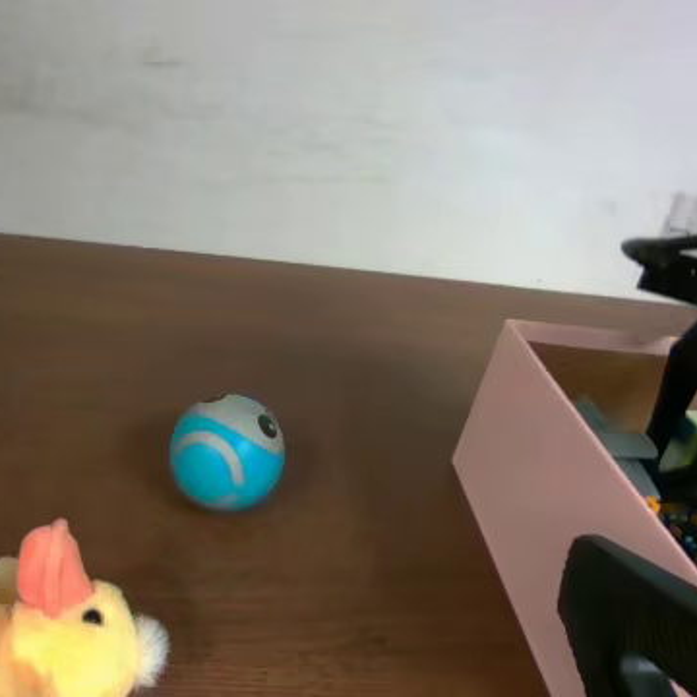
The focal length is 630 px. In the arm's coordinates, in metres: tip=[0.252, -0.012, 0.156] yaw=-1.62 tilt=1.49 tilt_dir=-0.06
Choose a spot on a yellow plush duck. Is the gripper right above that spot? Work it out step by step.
Yellow plush duck: at (59, 641)
Going straight down, the gripper lands: below the picture
Offset right in the picture ≈ -0.052 m
Offset up in the picture ≈ 0.065 m
Picture right, in the arm's axes = (cos(yaw), sin(yaw)) = (cos(-1.62), sin(-1.62)) = (-0.049, -0.999)
Picture up, in the arm's axes = (-sin(yaw), cos(yaw)) = (0.999, -0.049)
Move = offset right × picture right + offset up × picture up = -0.052 × (-0.049, -0.999) + 0.065 × (0.999, -0.049) = (0.067, 0.049) m
New position = tip + move = (0.252, -0.012) + (0.067, 0.049) = (0.319, 0.037) m
Length of the move = √(0.067² + 0.049²) = 0.083 m
Lined up (within 0.02 m)? 0.083 ≥ 0.02, so no
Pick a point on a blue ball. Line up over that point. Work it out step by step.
Blue ball: at (225, 454)
Going straight down, the gripper lands: below the picture
Offset right in the picture ≈ -0.004 m
Offset up in the picture ≈ 0.166 m
Picture right, in the arm's axes = (cos(yaw), sin(yaw)) = (cos(-1.62), sin(-1.62)) = (-0.049, -0.999)
Picture up, in the arm's axes = (-sin(yaw), cos(yaw)) = (0.999, -0.049)
Move = offset right × picture right + offset up × picture up = -0.004 × (-0.049, -0.999) + 0.166 × (0.999, -0.049) = (0.166, -0.004) m
New position = tip + move = (0.252, -0.012) + (0.166, -0.004) = (0.418, -0.016) m
Length of the move = √(0.166² + (-0.004)²) = 0.166 m
Lined up to begin with (within 0.02 m)? 0.166 ≥ 0.02, so no
